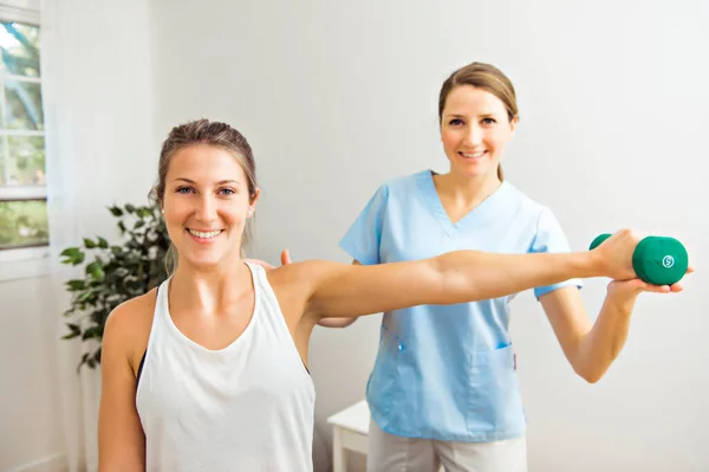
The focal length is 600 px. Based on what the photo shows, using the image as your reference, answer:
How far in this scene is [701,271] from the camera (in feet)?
6.06

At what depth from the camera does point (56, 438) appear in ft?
10.2

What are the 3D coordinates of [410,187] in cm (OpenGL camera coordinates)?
(14, 12, -153)

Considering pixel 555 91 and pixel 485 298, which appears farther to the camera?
pixel 555 91

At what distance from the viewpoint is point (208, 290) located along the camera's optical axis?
1241mm

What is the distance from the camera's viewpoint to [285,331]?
118 cm

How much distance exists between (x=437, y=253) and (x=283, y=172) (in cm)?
157

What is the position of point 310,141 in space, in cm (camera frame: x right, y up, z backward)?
(-20, 44, -276)

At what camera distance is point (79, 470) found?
3076mm

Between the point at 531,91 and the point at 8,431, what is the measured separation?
2.84 m

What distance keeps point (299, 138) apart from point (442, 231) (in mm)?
1479

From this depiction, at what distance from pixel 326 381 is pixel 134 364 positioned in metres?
1.77

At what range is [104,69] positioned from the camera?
3.14 metres

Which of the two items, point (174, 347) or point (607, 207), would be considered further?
point (607, 207)

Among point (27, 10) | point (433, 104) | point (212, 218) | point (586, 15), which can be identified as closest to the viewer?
point (212, 218)

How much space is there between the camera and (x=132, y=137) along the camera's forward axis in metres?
3.33

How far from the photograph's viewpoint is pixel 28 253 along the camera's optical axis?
2893mm

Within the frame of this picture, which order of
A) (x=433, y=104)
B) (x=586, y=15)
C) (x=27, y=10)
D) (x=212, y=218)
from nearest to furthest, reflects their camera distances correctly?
1. (x=212, y=218)
2. (x=586, y=15)
3. (x=433, y=104)
4. (x=27, y=10)

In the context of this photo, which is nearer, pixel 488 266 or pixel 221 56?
pixel 488 266

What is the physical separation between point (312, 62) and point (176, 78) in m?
1.01

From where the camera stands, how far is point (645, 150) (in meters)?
1.90

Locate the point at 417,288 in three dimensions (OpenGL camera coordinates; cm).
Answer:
(13, -11, -122)

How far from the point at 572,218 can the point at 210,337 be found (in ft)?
4.51
